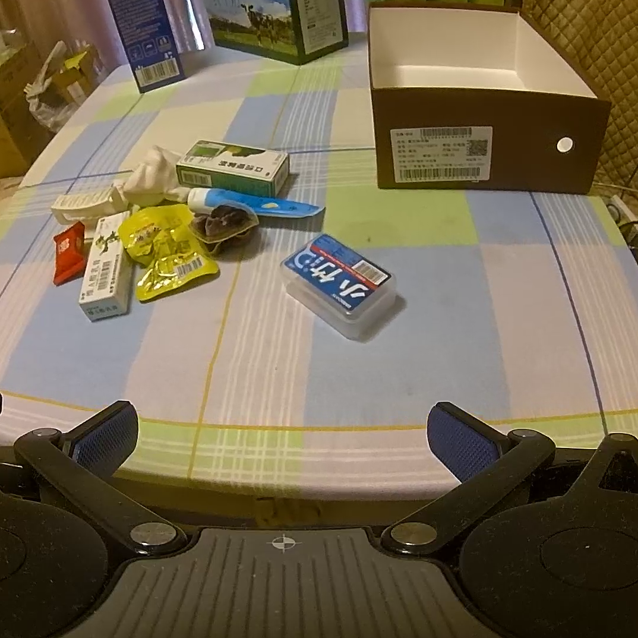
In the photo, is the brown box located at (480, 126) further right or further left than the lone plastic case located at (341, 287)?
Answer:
Right
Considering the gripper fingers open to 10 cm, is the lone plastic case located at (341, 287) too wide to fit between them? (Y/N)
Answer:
N
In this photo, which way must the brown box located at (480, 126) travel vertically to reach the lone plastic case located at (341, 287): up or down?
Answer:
Down
